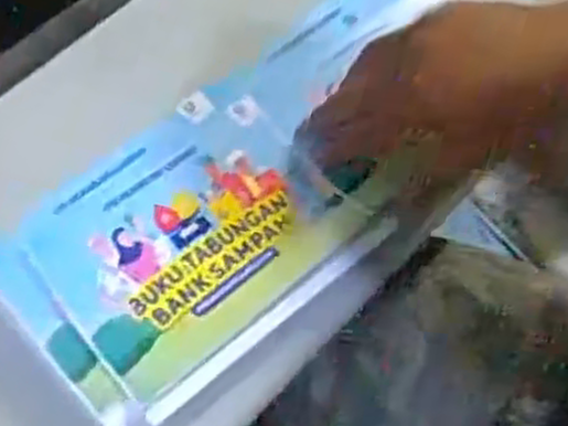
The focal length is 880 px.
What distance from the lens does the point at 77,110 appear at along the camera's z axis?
56.3cm

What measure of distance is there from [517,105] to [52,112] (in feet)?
0.94

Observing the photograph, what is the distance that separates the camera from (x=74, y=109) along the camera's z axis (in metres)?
0.56

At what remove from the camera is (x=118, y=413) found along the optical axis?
0.44 metres

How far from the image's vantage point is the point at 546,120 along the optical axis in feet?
1.55

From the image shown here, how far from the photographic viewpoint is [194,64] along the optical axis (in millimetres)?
593

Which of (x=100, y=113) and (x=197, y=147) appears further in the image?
(x=100, y=113)

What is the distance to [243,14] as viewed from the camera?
60.0 cm

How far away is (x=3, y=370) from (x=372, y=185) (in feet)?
0.77

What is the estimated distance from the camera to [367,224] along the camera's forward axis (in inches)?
18.99

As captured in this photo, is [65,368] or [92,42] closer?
[65,368]

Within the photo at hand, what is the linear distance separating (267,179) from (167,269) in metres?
0.08

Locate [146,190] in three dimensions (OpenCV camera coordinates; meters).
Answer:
(-0.075, -0.012, 0.476)

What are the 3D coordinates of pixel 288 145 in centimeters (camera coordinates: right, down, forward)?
(0.3, -3.9, 49.9)

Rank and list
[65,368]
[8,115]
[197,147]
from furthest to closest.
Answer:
[8,115] > [197,147] > [65,368]

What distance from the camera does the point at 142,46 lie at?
582mm

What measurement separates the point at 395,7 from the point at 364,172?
12.9 cm

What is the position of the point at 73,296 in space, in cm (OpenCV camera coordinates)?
(-10.8, 4.2, 45.3)

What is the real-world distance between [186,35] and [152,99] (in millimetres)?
51

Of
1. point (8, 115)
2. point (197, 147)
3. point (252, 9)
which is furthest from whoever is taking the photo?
point (252, 9)

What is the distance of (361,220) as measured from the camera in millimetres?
483

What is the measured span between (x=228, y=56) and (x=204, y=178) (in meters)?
0.14
